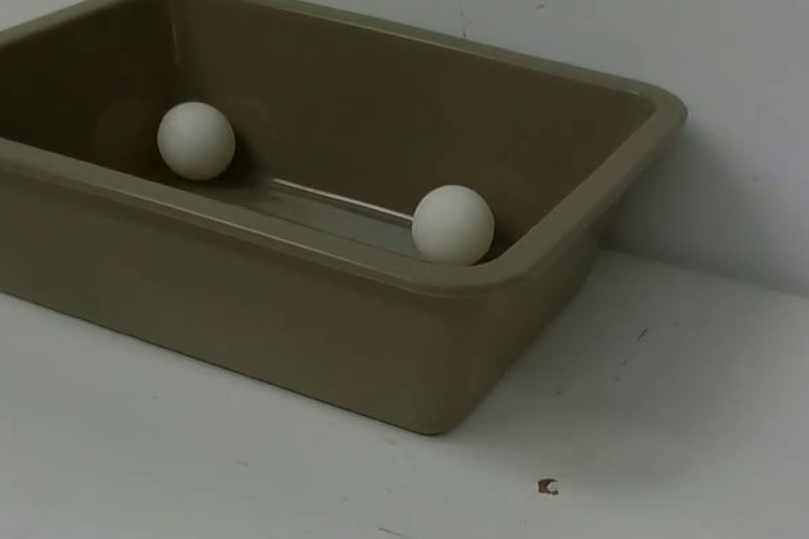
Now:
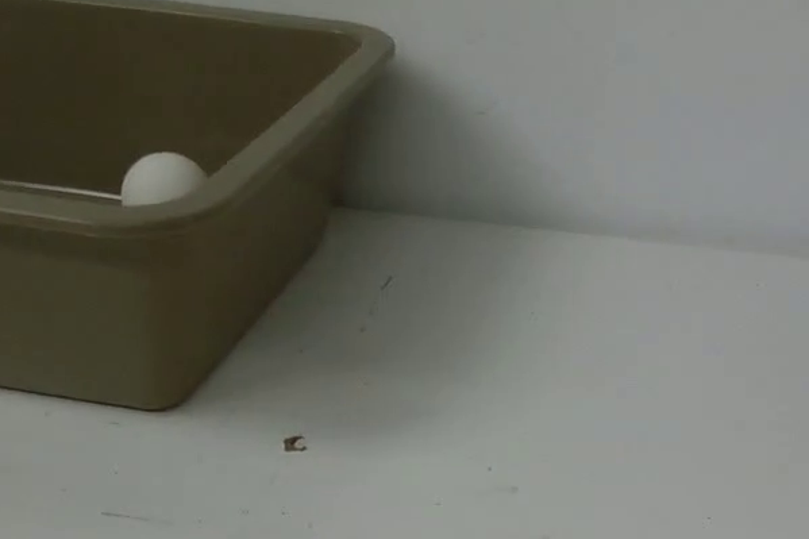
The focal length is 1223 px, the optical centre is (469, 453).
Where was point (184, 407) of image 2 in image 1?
[451, 434]
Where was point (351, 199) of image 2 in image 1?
[620, 243]
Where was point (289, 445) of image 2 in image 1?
[543, 486]
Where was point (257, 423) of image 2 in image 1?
[515, 460]
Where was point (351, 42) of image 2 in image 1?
[648, 106]
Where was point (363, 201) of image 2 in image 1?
[631, 246]
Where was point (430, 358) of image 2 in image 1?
[679, 418]
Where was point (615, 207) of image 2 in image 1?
out of view
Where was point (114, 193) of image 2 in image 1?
[403, 214]
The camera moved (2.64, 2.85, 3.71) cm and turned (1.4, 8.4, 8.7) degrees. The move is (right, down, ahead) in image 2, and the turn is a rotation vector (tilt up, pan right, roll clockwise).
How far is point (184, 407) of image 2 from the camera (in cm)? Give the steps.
In image 1: (451, 434)
Lens distortion: small
With the camera's turn undone = (451, 434) rotated by (-1.4, -8.4, -8.7) degrees = (270, 480)
Shift in x = 270 - 184 = 86 px
Pixels from centre = 270 - 469 = -199 px
Depth = (focal length * move right - pixels from centre * move ahead) / shift = (1223 * 2.64 - (-199) * 3.71) / 86 = (3228.72 - (-738.29)) / 86 = 3967.01 / 86 = 46.1 cm
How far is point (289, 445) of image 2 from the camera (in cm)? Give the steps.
In image 1: (543, 486)
Lens distortion: small
With the camera's turn undone = (543, 486) rotated by (-1.4, -8.4, -8.7) degrees = (370, 518)
Shift in x = 370 - 289 = 81 px
Pixels from centre = 370 - 469 = -99 px
Depth = (focal length * move right - pixels from centre * move ahead) / shift = (1223 * 2.64 - (-99) * 3.71) / 81 = (3228.72 - (-367.29)) / 81 = 3596.01 / 81 = 44.4 cm
